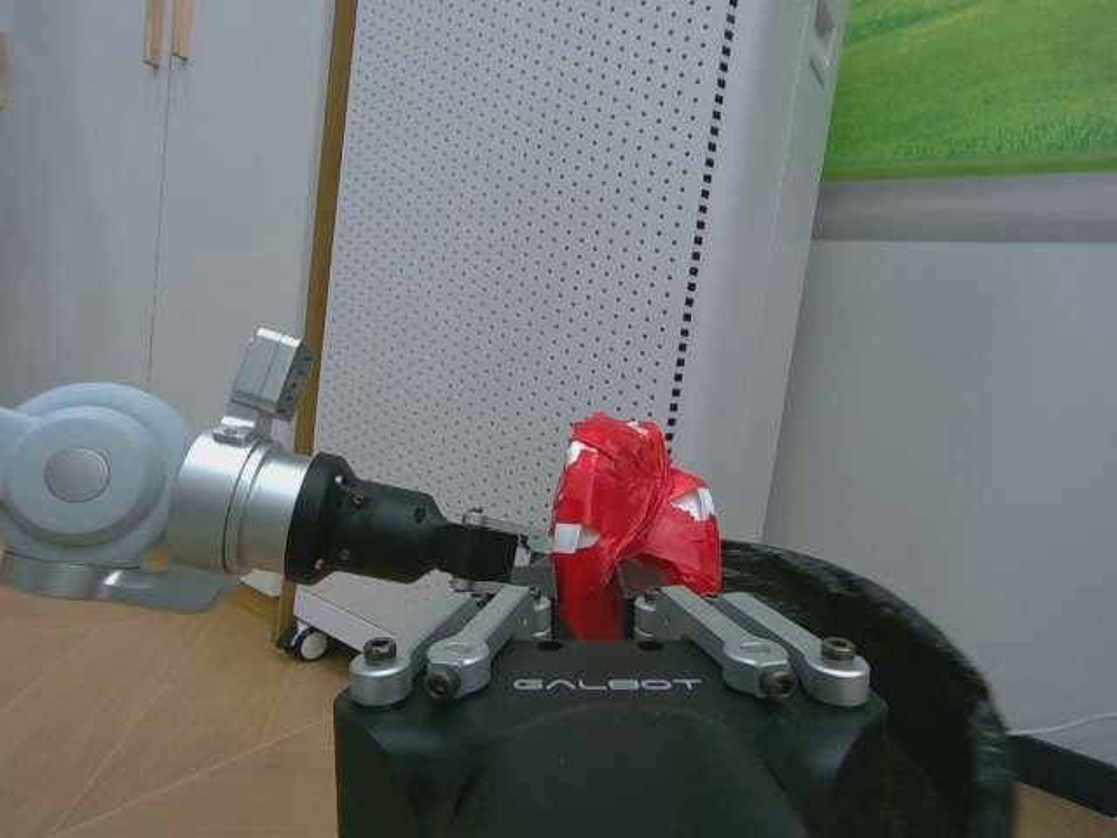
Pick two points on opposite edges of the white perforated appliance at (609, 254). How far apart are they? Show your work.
Real size ≈ 59.3 cm
Endpoints: (337, 226), (802, 274)
Size in pixels = √((802 - 337)² + (274 - 226)²) = 467 px
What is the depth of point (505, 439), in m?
0.758
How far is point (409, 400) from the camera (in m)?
0.841
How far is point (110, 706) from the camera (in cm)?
79.9
